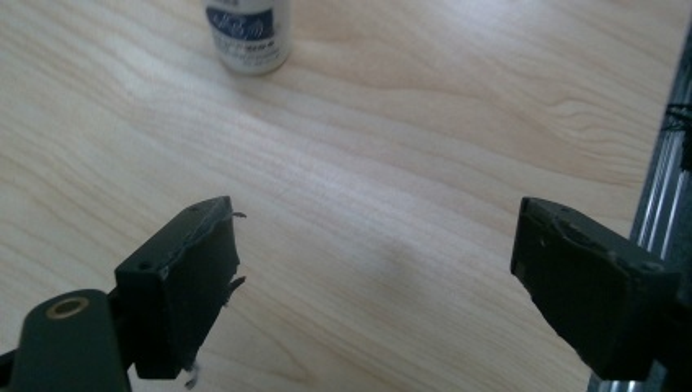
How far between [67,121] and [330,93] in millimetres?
99

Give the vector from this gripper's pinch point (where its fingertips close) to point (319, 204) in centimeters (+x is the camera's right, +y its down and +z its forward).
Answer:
(-1.9, -0.5, 2.5)

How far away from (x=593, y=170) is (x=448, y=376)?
0.11m

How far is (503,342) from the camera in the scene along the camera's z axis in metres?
0.14

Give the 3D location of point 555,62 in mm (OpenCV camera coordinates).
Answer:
(101, -64, 168)

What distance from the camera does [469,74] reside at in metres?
0.16

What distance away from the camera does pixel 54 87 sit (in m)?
0.13

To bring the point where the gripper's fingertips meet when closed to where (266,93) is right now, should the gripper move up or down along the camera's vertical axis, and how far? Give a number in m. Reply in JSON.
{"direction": "up", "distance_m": 0.050}

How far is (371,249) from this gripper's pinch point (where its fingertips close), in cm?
2.7

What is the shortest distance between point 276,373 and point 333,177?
74mm

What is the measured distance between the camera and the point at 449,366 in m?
0.13

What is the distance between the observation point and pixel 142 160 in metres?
0.13

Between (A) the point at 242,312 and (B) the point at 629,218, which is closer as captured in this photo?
(A) the point at 242,312

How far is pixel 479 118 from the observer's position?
156 mm

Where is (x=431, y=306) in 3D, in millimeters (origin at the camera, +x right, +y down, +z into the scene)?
(33, 42, 136)

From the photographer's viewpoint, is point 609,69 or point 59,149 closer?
point 59,149

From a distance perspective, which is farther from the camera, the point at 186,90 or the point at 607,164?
the point at 607,164

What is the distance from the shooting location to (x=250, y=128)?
0.456 ft

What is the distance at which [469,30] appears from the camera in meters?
0.16

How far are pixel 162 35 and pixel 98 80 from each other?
3.0cm

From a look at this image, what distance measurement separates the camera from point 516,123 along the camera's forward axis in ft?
0.52

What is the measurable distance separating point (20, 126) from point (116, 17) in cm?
5.5

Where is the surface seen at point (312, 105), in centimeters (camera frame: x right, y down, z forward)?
(-1.3, -3.7, 14.5)

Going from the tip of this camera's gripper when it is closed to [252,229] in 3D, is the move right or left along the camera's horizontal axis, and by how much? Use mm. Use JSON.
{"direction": "left", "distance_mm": 43}

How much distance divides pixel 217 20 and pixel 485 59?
11.7cm
